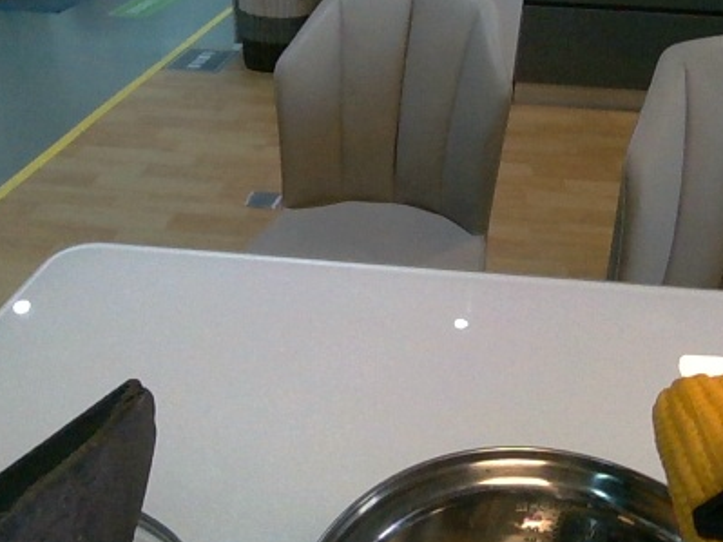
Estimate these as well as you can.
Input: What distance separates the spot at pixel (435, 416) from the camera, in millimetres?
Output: ~607 millimetres
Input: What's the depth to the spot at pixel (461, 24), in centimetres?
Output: ~133.0 centimetres
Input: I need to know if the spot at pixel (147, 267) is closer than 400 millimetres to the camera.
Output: Nope
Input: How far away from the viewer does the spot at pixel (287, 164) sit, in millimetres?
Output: ~1542 millimetres
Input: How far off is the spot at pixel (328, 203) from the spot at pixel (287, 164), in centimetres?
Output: ~13.8 centimetres
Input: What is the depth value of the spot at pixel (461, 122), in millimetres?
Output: ~1408 millimetres
